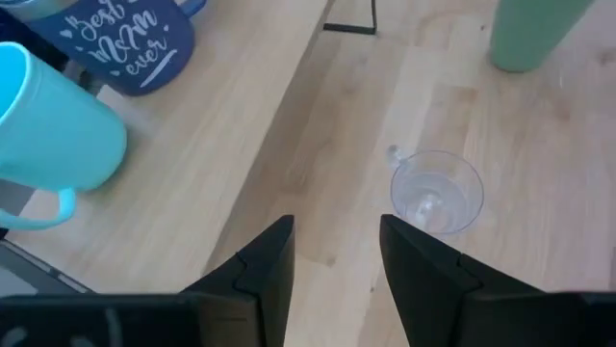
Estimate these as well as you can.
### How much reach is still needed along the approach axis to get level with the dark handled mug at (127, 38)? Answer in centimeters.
16.3 cm

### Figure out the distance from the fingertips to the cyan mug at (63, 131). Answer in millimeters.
210 mm

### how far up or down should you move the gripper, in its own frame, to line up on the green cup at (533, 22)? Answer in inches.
3.6 in up

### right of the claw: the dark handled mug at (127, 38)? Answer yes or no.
no

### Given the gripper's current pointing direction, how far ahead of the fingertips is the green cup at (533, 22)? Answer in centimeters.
21.8 cm

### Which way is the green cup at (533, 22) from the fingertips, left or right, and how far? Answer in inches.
7.6 in to the right

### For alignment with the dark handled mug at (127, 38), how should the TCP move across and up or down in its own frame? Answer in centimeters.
15.2 cm to the left and 7.5 cm up

